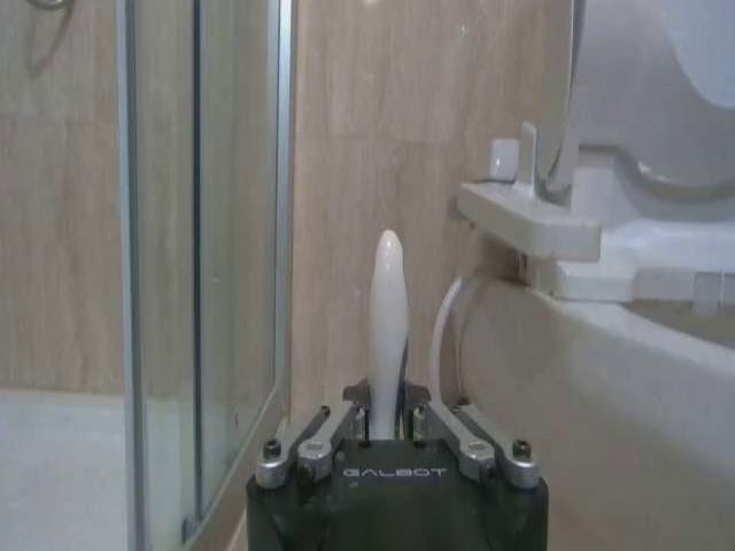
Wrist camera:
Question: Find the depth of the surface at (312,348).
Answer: Roughly 685mm.

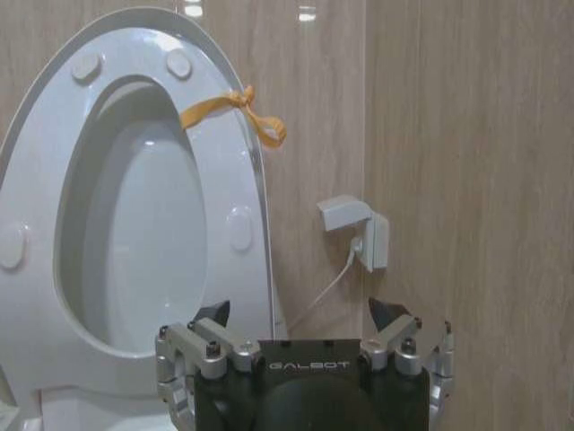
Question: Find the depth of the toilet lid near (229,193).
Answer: Roughly 373mm.

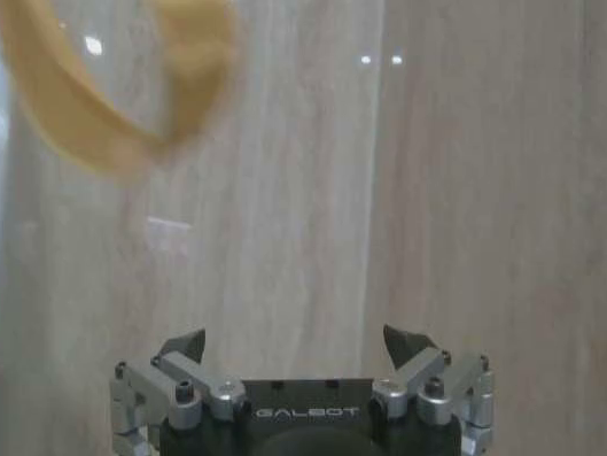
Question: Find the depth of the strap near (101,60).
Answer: Roughly 283mm.

